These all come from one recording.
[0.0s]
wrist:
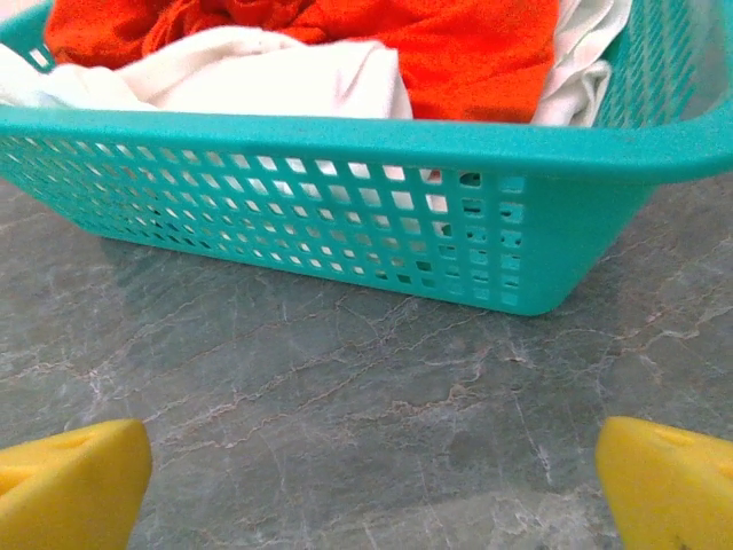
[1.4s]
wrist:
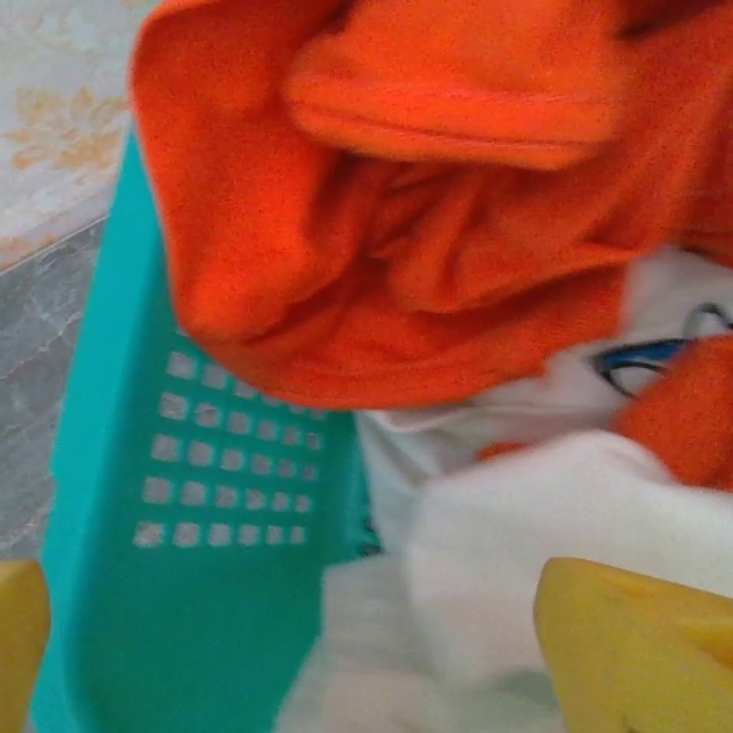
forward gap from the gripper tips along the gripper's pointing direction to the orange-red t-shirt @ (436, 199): 8.0cm
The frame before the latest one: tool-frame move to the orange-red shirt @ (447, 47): right: 4.3cm, up: 7.6cm and forward: 21.7cm
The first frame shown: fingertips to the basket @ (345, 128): 7.2cm
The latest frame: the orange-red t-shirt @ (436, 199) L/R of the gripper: right
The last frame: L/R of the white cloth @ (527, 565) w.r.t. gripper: right
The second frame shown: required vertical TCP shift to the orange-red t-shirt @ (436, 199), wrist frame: up: 4.4cm
